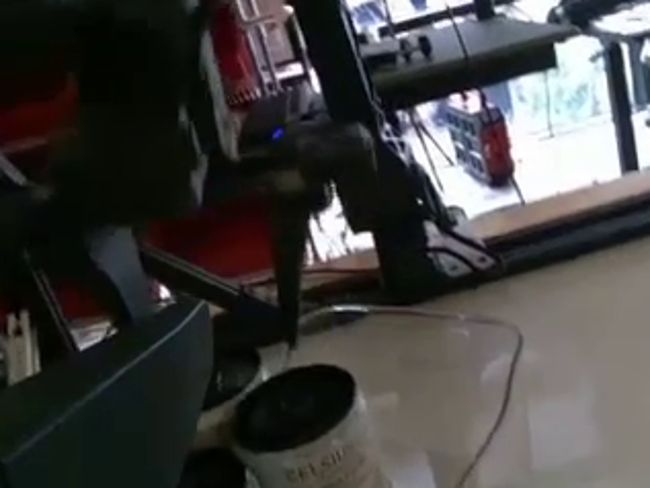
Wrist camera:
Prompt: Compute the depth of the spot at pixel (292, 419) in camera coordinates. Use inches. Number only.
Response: 10.8

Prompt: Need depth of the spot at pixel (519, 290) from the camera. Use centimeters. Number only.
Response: 63.5

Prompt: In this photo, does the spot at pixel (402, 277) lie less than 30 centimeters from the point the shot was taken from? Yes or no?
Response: No

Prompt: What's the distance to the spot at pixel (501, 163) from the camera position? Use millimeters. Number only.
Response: 3093

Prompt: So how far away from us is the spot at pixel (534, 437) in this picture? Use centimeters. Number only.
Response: 45.2

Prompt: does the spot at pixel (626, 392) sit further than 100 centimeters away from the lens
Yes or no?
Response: No

